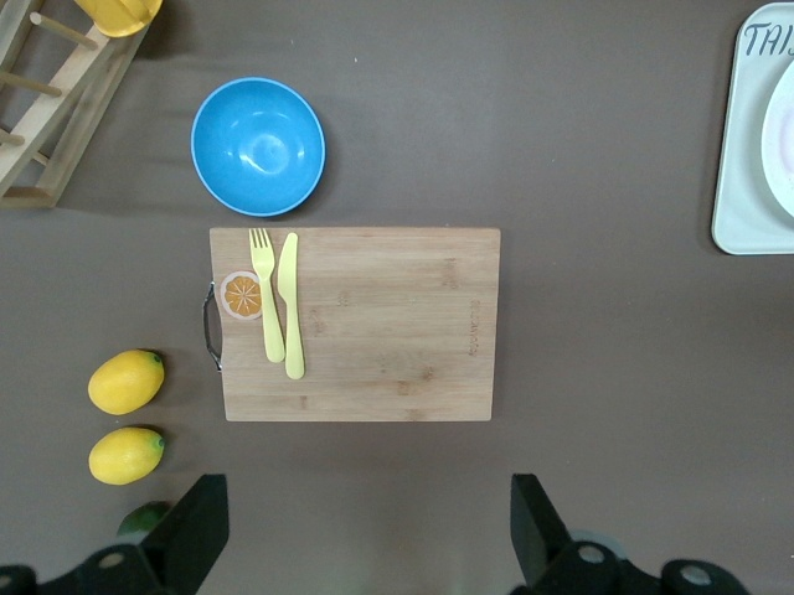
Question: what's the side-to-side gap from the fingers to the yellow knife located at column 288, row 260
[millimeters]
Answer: Left: 119 millimeters.

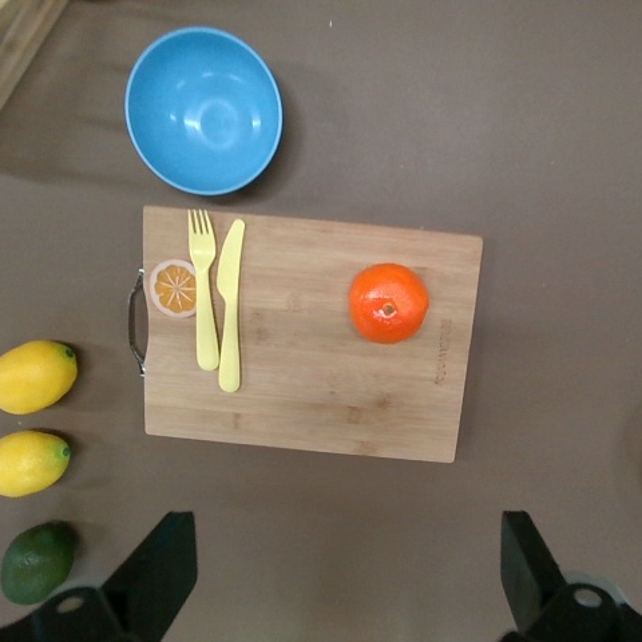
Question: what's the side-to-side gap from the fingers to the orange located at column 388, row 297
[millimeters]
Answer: Right: 15 millimeters.

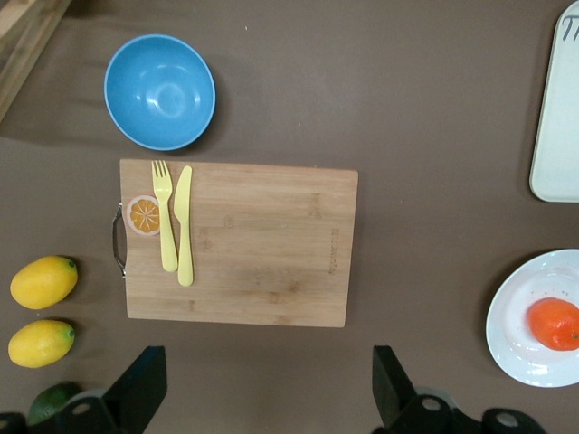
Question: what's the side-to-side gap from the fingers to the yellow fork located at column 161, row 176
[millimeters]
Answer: Left: 171 millimeters.

